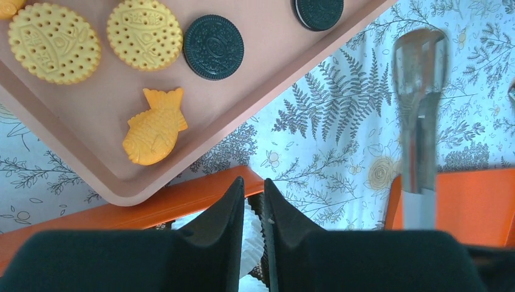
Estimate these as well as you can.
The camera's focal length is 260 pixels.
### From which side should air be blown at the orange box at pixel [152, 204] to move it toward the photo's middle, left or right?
left

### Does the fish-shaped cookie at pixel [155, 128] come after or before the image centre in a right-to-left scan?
after

